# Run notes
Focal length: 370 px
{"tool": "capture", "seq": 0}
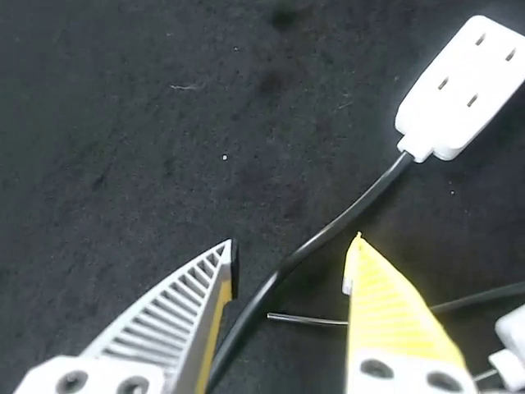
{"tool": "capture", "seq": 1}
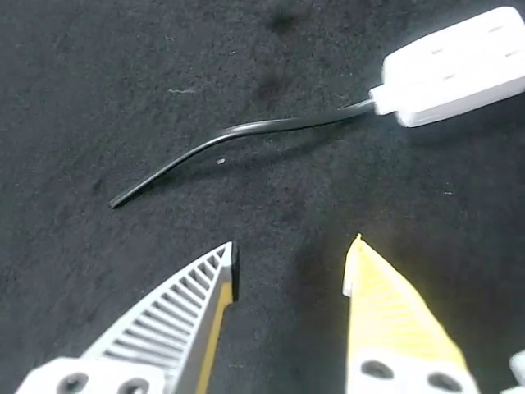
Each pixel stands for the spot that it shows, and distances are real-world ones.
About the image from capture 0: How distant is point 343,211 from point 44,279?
That's roughly 0.146 m.

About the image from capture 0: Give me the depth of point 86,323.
Somewhere near 0.171 m.

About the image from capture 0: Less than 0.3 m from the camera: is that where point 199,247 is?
yes

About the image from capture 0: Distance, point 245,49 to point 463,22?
Roughly 0.100 m in a straight line.

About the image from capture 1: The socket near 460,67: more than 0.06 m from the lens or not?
yes

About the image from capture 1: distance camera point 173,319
Close to 0.094 m.

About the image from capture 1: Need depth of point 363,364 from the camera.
Approximately 0.078 m.

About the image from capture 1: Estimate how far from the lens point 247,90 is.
0.184 m from the camera.

